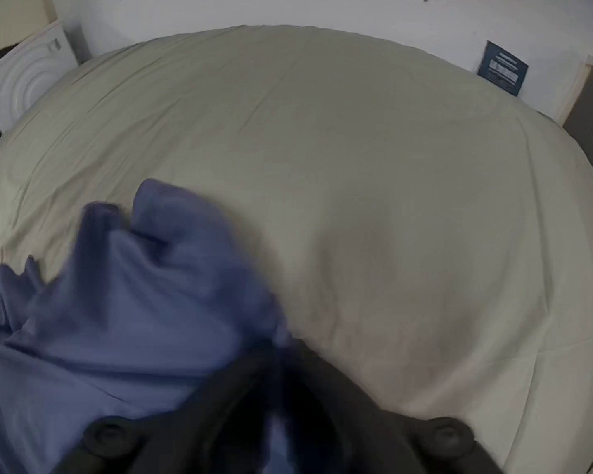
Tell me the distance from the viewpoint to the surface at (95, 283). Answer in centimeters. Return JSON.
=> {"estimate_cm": 12}
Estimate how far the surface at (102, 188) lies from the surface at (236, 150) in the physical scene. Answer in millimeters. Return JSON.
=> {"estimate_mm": 131}
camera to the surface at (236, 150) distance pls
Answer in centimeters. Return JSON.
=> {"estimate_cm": 18}
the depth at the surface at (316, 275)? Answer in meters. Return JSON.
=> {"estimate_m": 0.13}
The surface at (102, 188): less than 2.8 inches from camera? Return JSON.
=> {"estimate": false}
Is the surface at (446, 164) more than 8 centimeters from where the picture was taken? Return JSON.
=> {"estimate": true}
